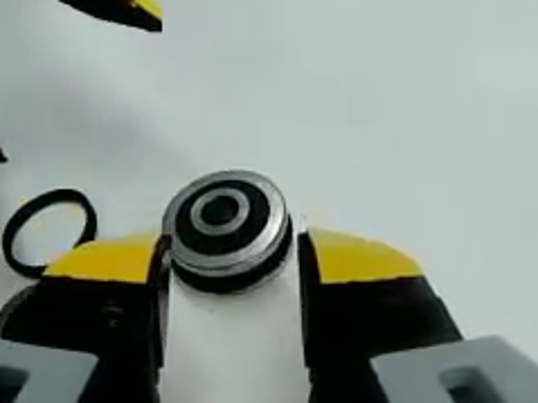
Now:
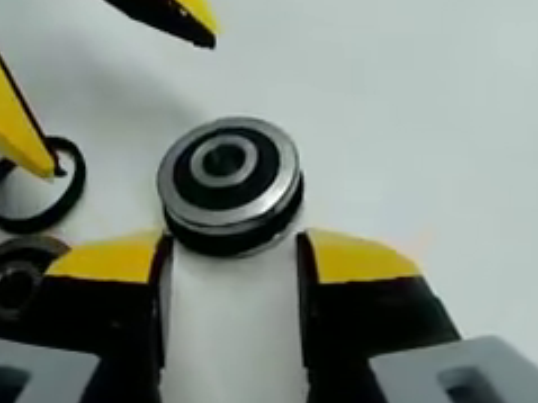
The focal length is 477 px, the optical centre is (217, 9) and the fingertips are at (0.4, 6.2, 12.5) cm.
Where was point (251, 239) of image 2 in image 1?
[246, 279]
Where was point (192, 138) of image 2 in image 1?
[191, 190]
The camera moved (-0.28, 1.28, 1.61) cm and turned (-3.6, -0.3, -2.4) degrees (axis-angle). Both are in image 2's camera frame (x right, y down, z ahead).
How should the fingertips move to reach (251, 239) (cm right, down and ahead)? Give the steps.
Match in image 1: (246, 279)
Lens distortion: large, but it mostly cancels out here
Without the rotation = (246, 279) rotated by (3.6, 0.3, 2.4) degrees = (237, 242)
Shift in x = 237 − 251 = -14 px
Pixels from centre = 237 − 217 = 20 px
Depth = (focal length × move right − pixels from centre × move ahead) ÷ shift = (477 × (-0.28) − 20 × 1.61) ÷ (-14) = (-133.56 − 32.2) ÷ (-14) = -165.76 ÷ (-14) = 11.8 cm
Right of the camera ≈ 0.9 cm
Down from the camera ≈ 6.2 cm
From the fingertips = (right, down, depth) − fingertips = (0.9, 6.2, 11.8) − (0.4, 6.2, 12.5) = (0.5, 0.0, -0.7) cm
Between the fingers? yes
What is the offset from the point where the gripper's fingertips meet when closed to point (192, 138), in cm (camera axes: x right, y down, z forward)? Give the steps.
Match in image 1: (191, 190)
Lens distortion: too large to triangulate
Depth by eye ≈ 14.5 cm
Right of the camera = (x − centre x) × depth ÷ focal length = (192 − 217) × 14.5 ÷ 477 = -0.8 cm
Down from the camera = (y − centre y) × depth ÷ focal length = (138 − 9) × 14.5 ÷ 477 = 3.9 cm
From the fingertips = (right, down, depth) − fingertips = (-0.8, 3.9, 14.5) − (0.4, 6.2, 12.5) = (-1.2, -2.3, 2.0) cm
Between the fingers? no
